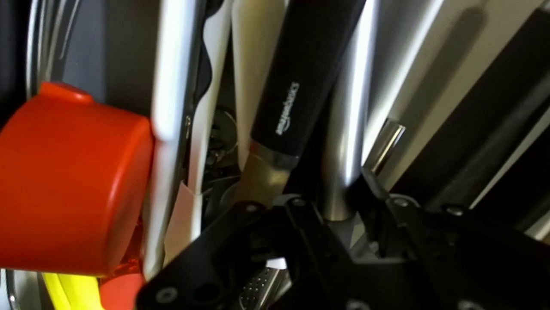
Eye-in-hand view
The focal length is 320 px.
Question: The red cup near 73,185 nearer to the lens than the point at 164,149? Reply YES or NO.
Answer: YES

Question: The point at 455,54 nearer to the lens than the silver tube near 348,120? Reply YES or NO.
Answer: NO

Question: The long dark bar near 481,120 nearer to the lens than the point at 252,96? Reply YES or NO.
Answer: YES

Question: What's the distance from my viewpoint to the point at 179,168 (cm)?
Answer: 18.8 cm, roughly.

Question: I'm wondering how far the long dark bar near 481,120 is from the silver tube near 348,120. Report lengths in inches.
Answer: roughly 2.1 in

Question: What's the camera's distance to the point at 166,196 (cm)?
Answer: It's about 19.8 cm away.

